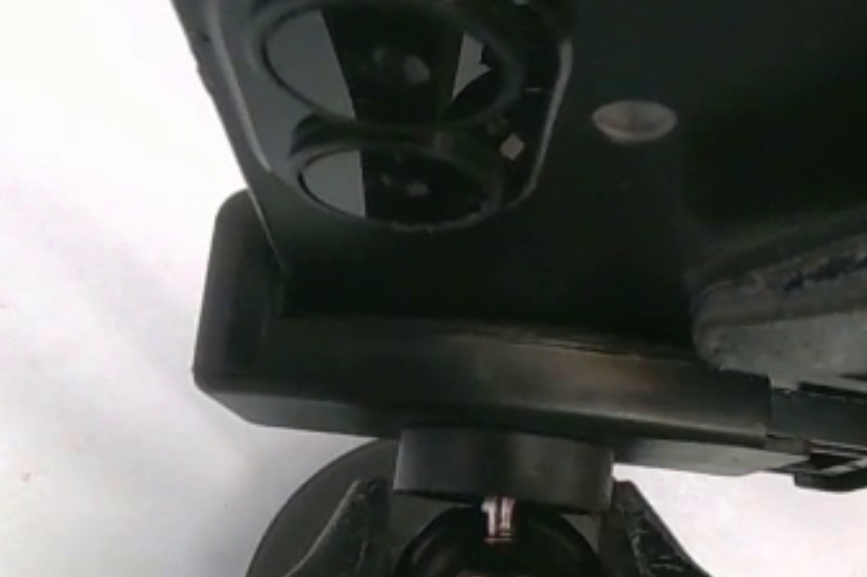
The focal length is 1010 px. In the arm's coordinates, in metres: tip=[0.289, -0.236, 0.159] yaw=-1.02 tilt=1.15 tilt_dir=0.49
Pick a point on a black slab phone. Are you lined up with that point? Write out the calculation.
Black slab phone: pixel (777, 14)
Where the gripper would land, going straight down: (511, 477)
Error right in the image ≈ 0.004 m
Error up in the image ≈ 0.014 m
Image right, in the arm's axes = (cos(yaw), sin(yaw)) = (cos(-1.02), sin(-1.02)) = (0.523, -0.852)
Image up, in the arm's axes = (-sin(yaw), cos(yaw)) = (0.852, 0.523)
Move = error right · image right + error up · image up = 0.004 · (0.523, -0.852) + 0.014 · (0.852, 0.523) = (0.014, 0.004) m
Target = tip + move = (0.289, -0.236) + (0.014, 0.004) = (0.303, -0.232) m
Length of the move = √(0.014² + 0.004²) = 0.015 m
Lined up (within 0.02 m)? 0.015 < 0.02, so yes
